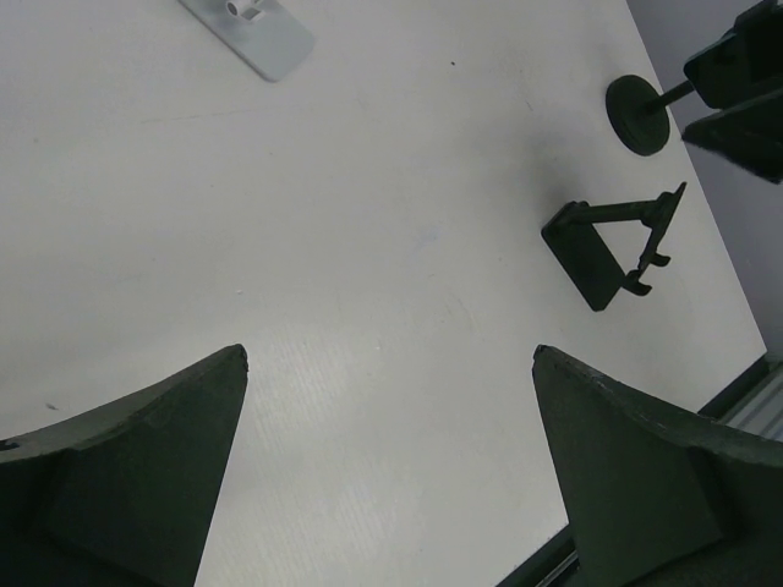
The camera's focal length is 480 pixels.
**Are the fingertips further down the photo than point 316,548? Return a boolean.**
False

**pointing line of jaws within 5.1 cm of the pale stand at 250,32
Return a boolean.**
False

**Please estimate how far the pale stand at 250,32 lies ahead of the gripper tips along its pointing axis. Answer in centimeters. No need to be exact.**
34

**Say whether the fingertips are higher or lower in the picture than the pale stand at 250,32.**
Lower

